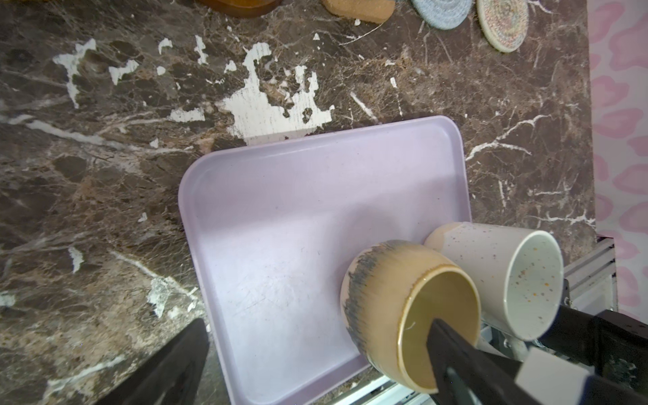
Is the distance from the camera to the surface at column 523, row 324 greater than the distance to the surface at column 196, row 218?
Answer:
yes
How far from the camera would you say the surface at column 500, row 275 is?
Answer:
182 millimeters
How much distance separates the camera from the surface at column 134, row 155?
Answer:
166 millimeters
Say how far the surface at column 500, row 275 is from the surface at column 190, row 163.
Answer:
262 millimeters
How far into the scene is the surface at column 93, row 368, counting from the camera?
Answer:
160 millimeters
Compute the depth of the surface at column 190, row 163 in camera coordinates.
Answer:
179 millimeters
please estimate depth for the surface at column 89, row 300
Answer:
158 millimeters
